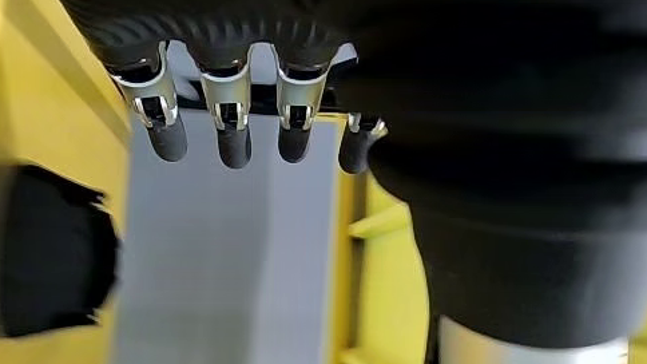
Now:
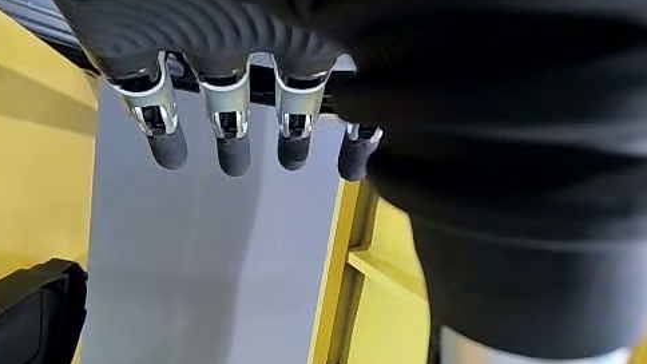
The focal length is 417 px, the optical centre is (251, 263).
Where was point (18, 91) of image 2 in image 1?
[89, 51]
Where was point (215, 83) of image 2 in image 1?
on the gripper
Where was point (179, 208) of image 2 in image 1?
[194, 246]
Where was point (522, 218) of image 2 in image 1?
on the gripper
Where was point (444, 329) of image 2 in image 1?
on the gripper
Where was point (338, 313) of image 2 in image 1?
[352, 277]
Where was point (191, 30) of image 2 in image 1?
on the gripper
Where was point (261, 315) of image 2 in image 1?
[276, 347]
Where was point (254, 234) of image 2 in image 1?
[264, 268]
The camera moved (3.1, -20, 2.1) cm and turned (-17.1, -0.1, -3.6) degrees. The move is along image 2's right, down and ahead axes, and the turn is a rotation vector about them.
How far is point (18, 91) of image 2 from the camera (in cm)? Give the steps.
Match in image 1: (89, 51)
Lens distortion: small
With the camera's turn undone = (89, 51) rotated by (17.1, 0.1, 3.6) degrees = (72, -154)
Parallax in y = -154 − 91 = -245 px
Pixels from centre = -154 − 263 = -417 px
Depth = (focal length × move down − pixels from centre × move ahead) / parallax = (417 × (-20) − (-417) × 2.1) / (-245) = (-8340 − (-875.7)) / (-245) = -7464.3 / (-245) = 30.5 cm
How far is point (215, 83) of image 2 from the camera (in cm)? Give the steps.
Match in image 1: it moves with the camera, so can't triangulate
Depth by eye ≈ 13.9 cm
